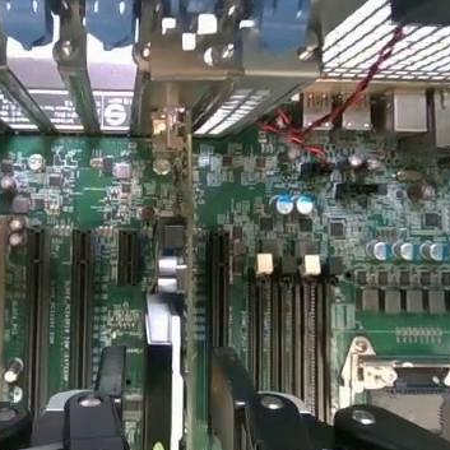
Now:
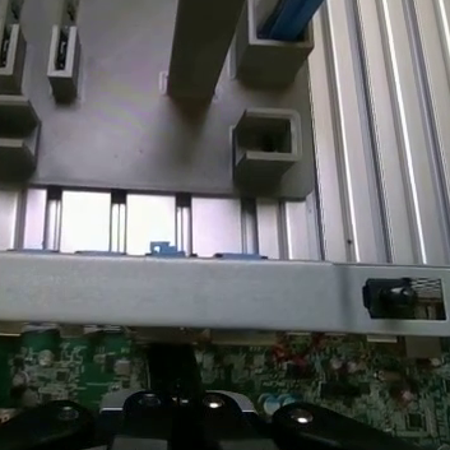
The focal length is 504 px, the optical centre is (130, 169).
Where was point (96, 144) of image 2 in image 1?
out of view
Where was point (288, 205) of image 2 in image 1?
hidden
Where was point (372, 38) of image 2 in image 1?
out of view
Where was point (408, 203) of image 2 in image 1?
hidden
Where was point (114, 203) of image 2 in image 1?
out of view
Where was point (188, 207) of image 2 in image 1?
hidden
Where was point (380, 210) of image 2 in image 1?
hidden
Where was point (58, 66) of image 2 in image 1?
out of view
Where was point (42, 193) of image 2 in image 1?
out of view
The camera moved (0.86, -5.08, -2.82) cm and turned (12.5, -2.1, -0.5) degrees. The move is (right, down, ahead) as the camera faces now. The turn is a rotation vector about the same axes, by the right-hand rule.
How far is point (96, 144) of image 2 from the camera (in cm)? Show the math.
Same point in image 1: out of view, so can't triangulate
Depth by eye ≈ 31.1 cm
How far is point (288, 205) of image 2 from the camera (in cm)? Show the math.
Same point in image 1: hidden, so can't triangulate
Depth by eye ≈ 30.4 cm
